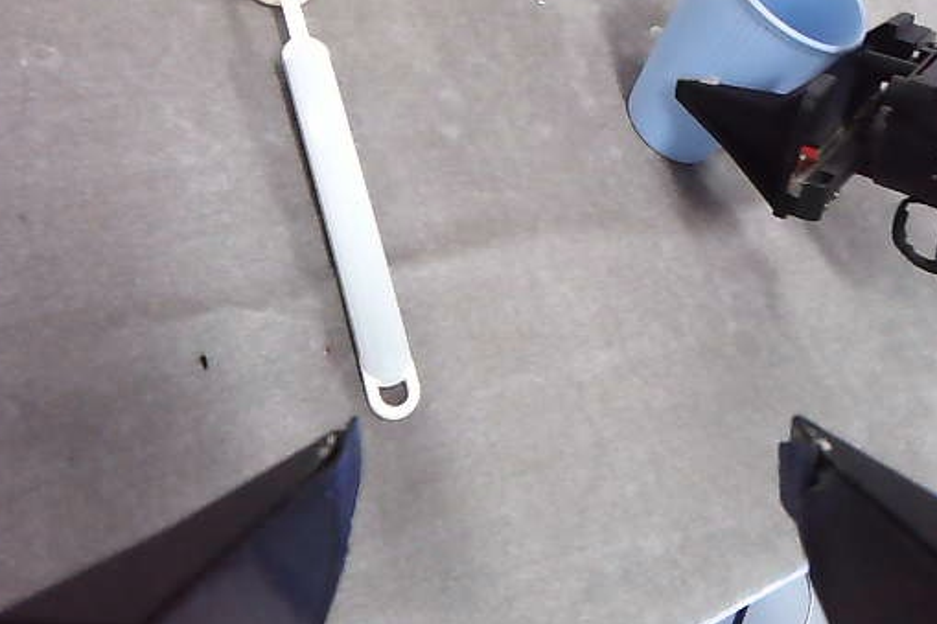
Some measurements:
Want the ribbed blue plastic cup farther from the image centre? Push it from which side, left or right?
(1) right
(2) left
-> 2
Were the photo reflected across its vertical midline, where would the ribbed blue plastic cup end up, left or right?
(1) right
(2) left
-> 2
